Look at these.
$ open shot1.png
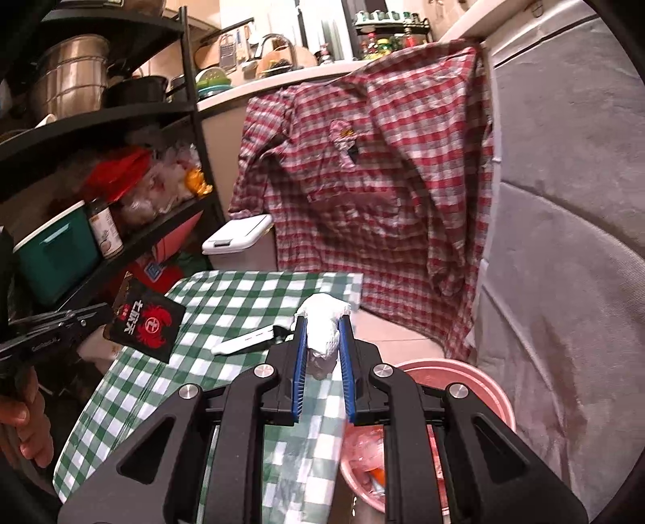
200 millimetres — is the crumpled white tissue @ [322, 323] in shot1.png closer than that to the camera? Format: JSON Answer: {"estimate": true}
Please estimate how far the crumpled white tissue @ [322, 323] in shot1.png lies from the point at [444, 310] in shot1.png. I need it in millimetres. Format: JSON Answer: {"estimate_mm": 612}
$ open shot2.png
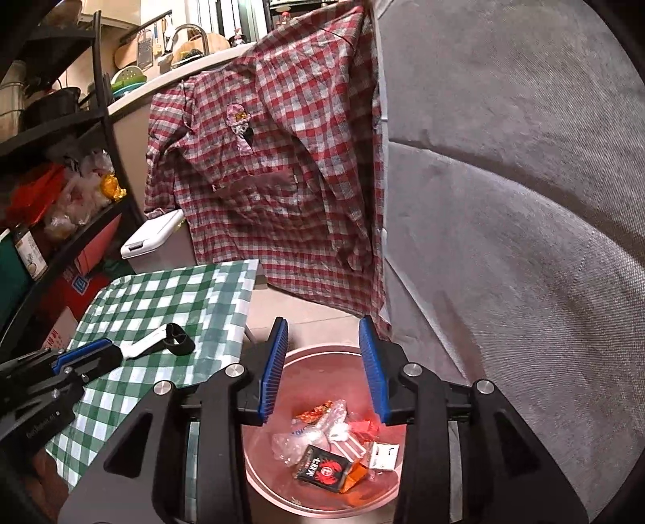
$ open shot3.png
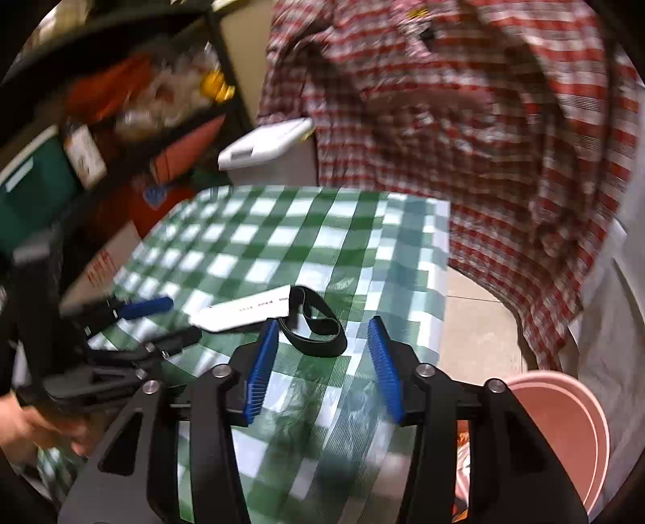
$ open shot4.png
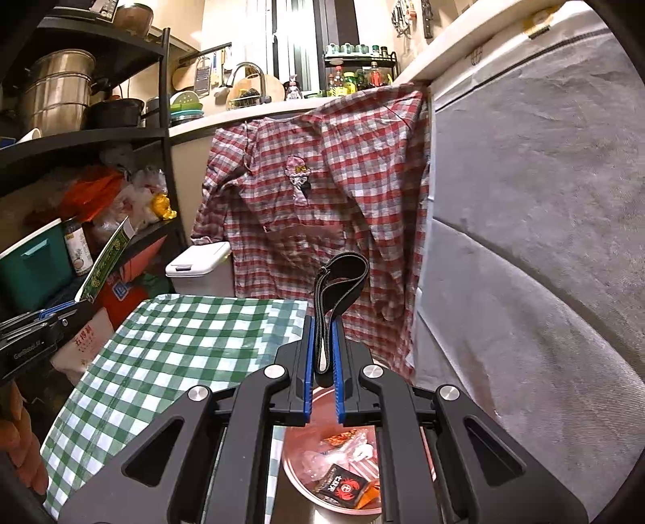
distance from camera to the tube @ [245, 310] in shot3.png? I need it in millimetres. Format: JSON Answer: {"estimate_mm": 207}
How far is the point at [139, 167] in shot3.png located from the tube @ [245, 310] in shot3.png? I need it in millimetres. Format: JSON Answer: {"estimate_mm": 430}
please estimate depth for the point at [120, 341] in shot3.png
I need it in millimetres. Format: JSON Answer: {"estimate_mm": 227}
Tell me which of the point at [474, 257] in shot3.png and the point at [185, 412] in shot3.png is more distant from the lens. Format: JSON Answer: {"estimate": "point at [474, 257] in shot3.png"}
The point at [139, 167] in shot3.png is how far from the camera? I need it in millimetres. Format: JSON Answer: {"estimate_mm": 378}
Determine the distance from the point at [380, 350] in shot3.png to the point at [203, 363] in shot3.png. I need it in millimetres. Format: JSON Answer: {"estimate_mm": 175}
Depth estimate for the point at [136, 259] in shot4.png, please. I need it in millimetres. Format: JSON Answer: {"estimate_mm": 643}
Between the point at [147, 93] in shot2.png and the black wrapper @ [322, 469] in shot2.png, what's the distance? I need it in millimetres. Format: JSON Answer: {"estimate_mm": 1112}
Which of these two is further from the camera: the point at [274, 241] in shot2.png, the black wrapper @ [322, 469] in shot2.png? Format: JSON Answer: {"estimate": "point at [274, 241] in shot2.png"}
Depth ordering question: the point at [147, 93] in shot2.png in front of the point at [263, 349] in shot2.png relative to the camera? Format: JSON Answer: {"estimate": false}
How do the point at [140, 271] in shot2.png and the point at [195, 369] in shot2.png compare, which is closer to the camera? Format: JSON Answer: {"estimate": "point at [195, 369] in shot2.png"}
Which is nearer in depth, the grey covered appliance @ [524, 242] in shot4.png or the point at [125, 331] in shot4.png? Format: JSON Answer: {"estimate": "grey covered appliance @ [524, 242] in shot4.png"}
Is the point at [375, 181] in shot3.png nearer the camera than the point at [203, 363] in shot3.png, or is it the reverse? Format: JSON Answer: {"estimate": "point at [203, 363] in shot3.png"}
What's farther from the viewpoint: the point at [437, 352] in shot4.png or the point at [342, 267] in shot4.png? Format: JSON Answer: {"estimate": "point at [437, 352] in shot4.png"}
